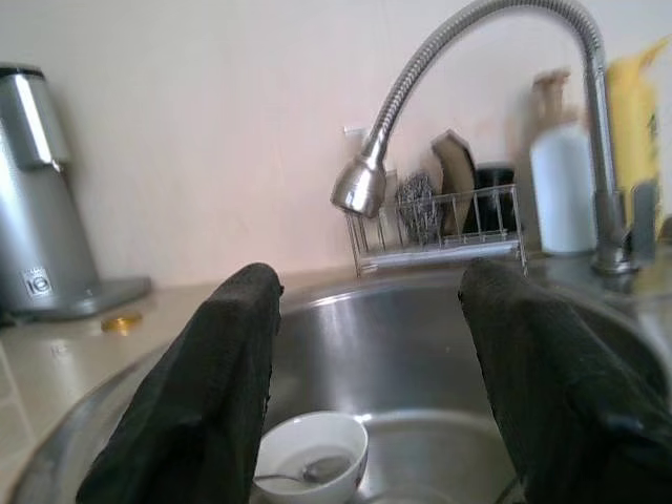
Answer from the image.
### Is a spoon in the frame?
yep

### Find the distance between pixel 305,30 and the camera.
approximately 577 mm

